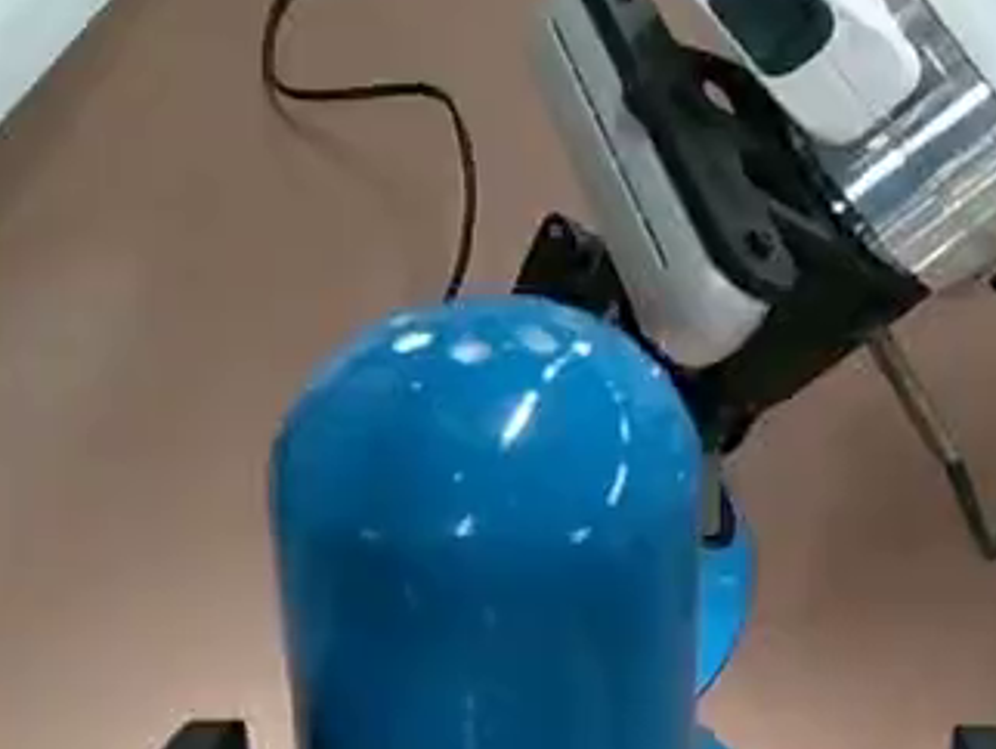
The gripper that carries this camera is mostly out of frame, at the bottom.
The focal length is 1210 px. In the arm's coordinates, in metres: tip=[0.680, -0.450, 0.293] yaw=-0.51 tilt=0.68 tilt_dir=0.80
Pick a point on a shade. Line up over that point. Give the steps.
Shade: pixel (484, 707)
Spot straight below the gripper: (607, 743)
Error right in the picture ≈ -0.017 m
Error up in the picture ≈ -0.004 m
Picture right, in the arm's axes = (cos(yaw), sin(yaw)) = (cos(-0.51), sin(-0.51)) = (0.873, -0.488)
Picture up, in the arm's axes = (-sin(yaw), cos(yaw)) = (0.488, 0.873)
Move = error right × picture right + error up × picture up = -0.017 × (0.873, -0.488) + (-0.004) × (0.488, 0.873) = (-0.017, 0.005) m
Goal = tip + move = (0.680, -0.450) + (-0.017, 0.005) = (0.663, -0.445) m
Length of the move = √((-0.017)² + 0.005²) = 0.018 m
Lined up before moving (within 0.02 m)? 0.018 < 0.02, so yes
